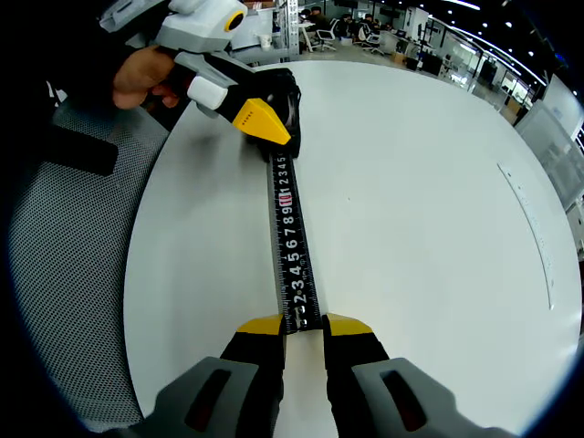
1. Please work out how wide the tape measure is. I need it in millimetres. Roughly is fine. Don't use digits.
twenty-four millimetres
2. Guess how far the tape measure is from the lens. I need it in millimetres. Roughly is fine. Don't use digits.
one hundred twenty-six millimetres
